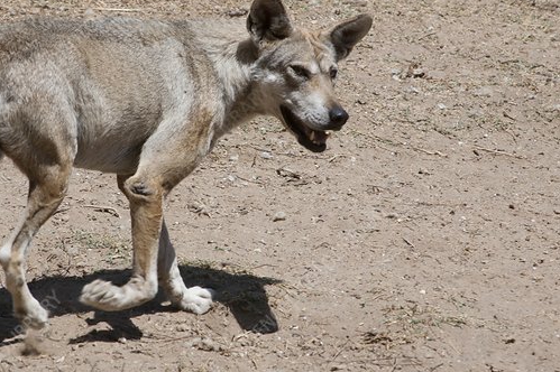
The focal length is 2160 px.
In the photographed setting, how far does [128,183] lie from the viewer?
1400 centimetres

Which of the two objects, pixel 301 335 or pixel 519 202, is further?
pixel 519 202

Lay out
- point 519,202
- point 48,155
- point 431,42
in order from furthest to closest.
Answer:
point 431,42 > point 519,202 > point 48,155

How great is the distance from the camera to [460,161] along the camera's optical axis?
20.2 meters

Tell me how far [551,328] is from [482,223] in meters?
3.01

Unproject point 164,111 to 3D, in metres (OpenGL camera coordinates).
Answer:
(-0.77, 0.49, -14.27)

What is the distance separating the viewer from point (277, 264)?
16723mm

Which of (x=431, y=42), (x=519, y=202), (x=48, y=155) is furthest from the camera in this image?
(x=431, y=42)

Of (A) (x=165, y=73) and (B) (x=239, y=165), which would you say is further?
(B) (x=239, y=165)

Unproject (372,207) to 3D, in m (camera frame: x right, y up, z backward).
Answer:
(0.78, -0.19, -18.41)

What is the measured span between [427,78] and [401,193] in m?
3.84

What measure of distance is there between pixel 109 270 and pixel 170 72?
2286 mm

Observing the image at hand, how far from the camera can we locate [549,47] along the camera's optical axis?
24.3 m

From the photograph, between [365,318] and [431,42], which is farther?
[431,42]

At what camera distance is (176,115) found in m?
14.3

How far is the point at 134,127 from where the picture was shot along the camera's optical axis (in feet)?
46.3

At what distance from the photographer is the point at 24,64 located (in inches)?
511

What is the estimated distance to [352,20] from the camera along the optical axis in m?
15.5

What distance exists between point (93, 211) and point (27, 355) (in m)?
4.44

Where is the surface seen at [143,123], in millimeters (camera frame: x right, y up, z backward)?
(-899, 409, -14146)

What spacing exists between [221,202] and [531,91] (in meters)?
5.40

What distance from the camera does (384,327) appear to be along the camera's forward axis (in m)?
14.9

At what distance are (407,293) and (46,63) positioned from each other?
13.2 ft
